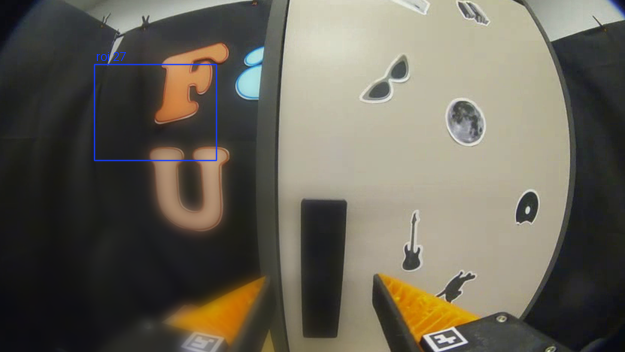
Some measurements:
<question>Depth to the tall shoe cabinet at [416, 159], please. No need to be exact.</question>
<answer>19cm</answer>
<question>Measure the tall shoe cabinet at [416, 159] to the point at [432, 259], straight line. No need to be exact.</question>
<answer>11cm</answer>
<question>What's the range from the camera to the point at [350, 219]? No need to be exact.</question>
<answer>19cm</answer>
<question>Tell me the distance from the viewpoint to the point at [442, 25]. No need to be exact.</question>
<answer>18cm</answer>
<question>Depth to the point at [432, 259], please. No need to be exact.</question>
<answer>19cm</answer>
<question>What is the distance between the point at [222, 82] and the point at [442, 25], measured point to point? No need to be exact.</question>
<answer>74cm</answer>
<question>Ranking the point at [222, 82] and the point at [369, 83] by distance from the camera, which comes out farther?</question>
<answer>the point at [222, 82]</answer>
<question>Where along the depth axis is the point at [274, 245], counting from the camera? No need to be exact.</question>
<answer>19cm</answer>
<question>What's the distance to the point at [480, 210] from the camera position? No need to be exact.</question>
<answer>19cm</answer>
